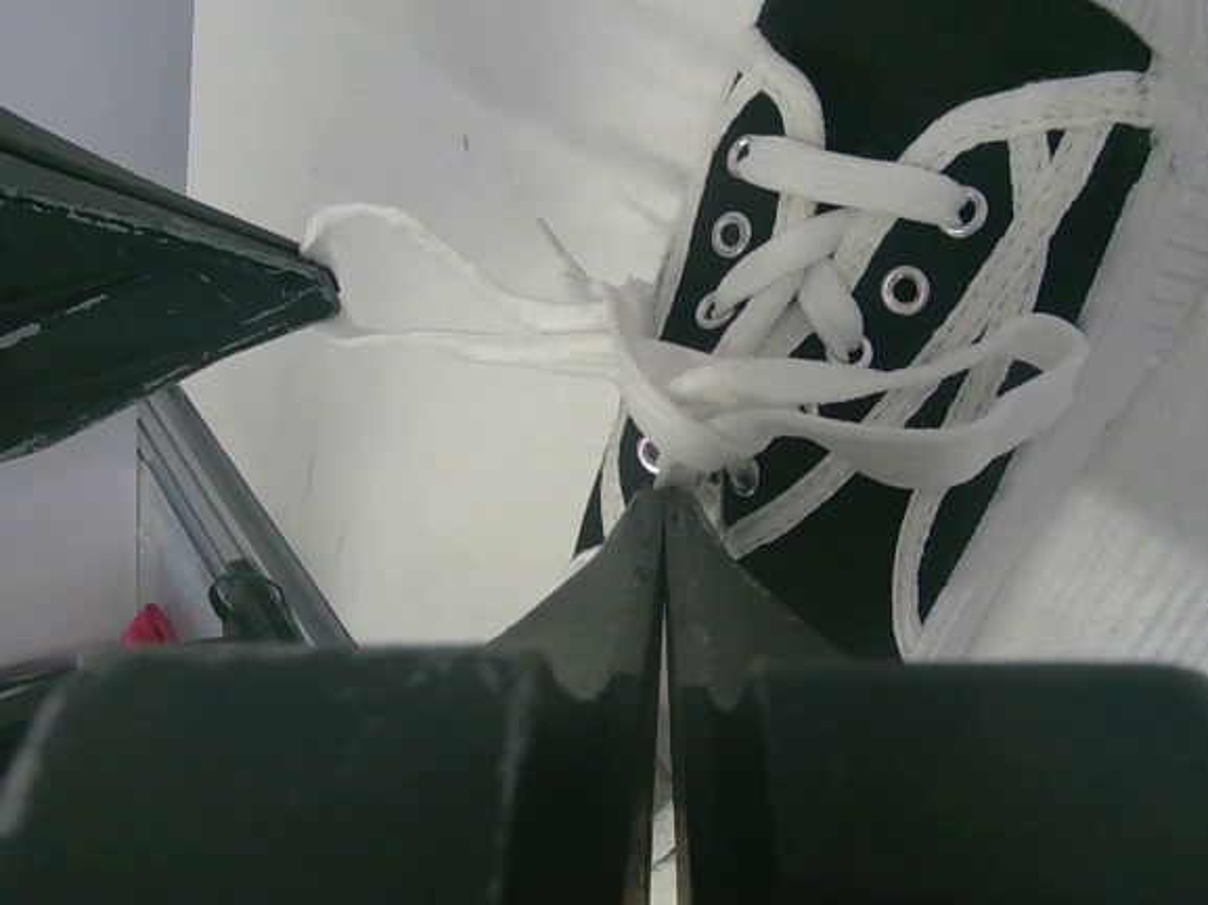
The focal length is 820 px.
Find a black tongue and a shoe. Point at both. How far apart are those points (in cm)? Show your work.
Black tongue: at (890, 55), depth ≈ 14.3 cm
Shoe: at (993, 124), depth ≈ 13.0 cm
Difference in the image plane ≈ 2.1 cm
Depth difference = 14.3 - 13.0 = 1.3 cm
Straight-line distance = sqrt(difference in the image plane^2 + depth difference^2) = sqrt(2.1^2 + 1.3^2) = 2.5 cm
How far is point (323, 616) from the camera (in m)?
0.460
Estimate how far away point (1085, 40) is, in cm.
12.4
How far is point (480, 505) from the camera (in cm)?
32.7
